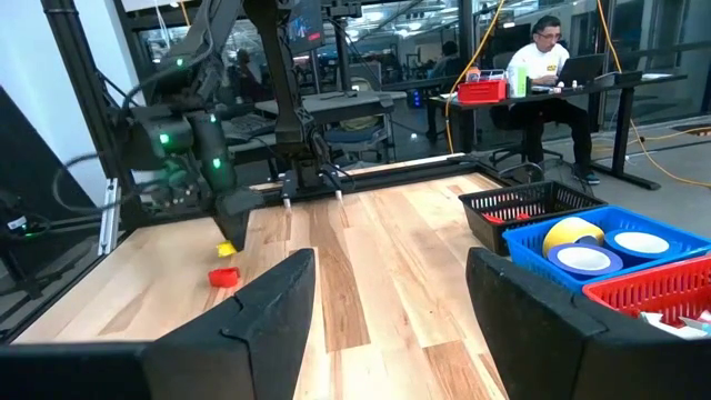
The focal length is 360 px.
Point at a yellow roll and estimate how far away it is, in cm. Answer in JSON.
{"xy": [573, 231], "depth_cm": 37.9}
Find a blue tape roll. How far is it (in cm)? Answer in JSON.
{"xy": [638, 246], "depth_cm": 34.8}
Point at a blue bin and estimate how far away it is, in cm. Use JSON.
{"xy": [611, 217], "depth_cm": 41.7}
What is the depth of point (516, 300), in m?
0.08
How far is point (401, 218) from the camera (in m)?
0.61
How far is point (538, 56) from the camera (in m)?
2.55
